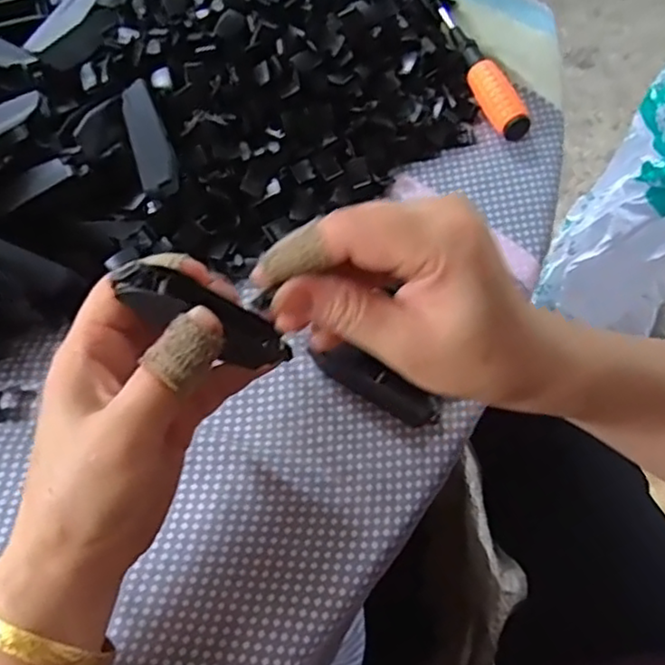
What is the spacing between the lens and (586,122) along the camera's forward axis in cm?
150.1

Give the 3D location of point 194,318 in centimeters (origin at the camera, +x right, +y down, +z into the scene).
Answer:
(-5.0, -0.5, 23.8)

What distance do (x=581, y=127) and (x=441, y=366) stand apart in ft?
4.761

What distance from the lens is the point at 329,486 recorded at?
314 mm

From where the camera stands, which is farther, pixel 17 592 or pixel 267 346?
pixel 267 346

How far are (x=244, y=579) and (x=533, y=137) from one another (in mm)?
314

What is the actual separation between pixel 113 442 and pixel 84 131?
0.199 m

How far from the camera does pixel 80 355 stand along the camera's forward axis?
24.1 centimetres

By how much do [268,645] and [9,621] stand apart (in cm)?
11.0

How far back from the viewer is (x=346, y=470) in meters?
0.318

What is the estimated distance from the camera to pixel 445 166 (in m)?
0.407

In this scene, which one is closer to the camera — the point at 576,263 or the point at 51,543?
the point at 51,543

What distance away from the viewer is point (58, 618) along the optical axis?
22.7 cm

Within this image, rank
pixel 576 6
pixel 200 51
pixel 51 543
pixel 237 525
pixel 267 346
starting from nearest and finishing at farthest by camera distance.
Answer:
pixel 51 543 → pixel 267 346 → pixel 237 525 → pixel 200 51 → pixel 576 6

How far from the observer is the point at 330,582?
11.62 inches

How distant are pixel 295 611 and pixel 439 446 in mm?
104

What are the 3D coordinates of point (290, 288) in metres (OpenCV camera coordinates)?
(-0.015, -0.016, 0.229)

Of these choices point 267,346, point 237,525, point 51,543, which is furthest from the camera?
point 237,525

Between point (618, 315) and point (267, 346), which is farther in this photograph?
point (618, 315)

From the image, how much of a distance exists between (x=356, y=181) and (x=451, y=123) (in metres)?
0.076

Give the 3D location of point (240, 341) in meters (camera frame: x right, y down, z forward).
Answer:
(-0.037, 0.004, 0.262)

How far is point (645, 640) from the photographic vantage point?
0.531 m

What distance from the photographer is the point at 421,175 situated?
40.3 centimetres
